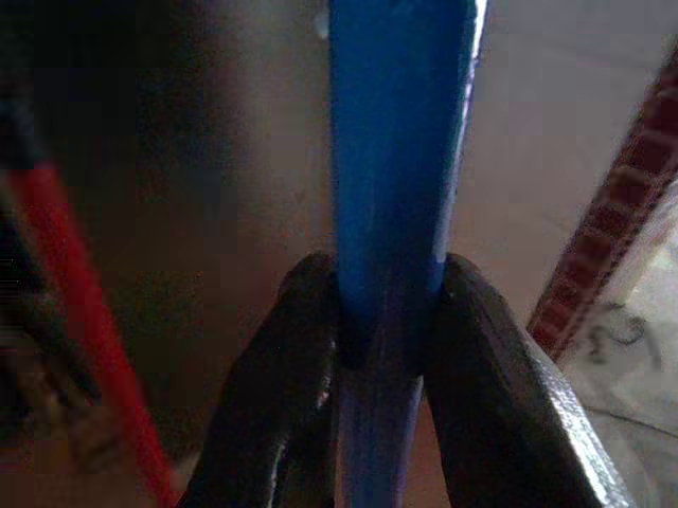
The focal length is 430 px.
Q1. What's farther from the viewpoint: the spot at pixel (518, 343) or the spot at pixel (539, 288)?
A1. spot at pixel (539, 288)

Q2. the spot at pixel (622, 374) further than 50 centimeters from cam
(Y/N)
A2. Y

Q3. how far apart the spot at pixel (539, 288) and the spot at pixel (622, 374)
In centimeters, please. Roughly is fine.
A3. 52

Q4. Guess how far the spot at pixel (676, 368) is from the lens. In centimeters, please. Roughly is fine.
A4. 105

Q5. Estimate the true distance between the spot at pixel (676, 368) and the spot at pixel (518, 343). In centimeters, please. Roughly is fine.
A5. 130

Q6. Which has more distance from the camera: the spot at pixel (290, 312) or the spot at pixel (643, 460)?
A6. spot at pixel (643, 460)

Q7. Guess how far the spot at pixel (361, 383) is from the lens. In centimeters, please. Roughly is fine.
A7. 9

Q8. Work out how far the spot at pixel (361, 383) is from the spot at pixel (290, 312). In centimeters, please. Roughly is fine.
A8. 3

